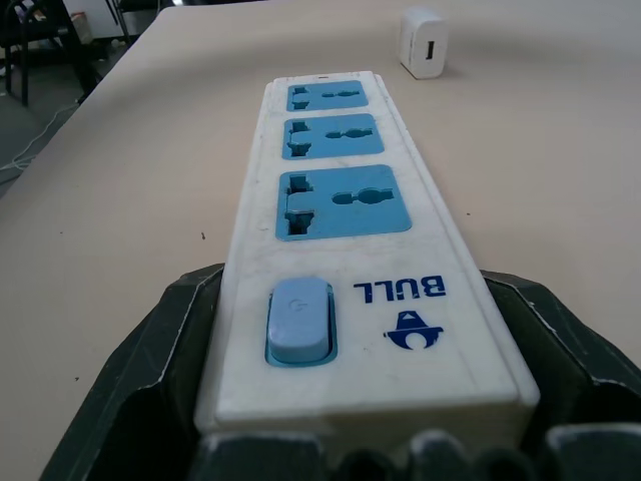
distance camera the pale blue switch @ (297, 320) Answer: 0.068 m
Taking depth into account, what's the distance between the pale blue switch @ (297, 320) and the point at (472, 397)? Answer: 0.030 m
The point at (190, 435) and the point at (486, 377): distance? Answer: 0.048 m
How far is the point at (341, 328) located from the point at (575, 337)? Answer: 0.038 m
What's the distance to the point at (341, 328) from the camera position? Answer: 0.070 m
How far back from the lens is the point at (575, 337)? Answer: 0.064 m
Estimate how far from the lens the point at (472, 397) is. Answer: 0.060 m
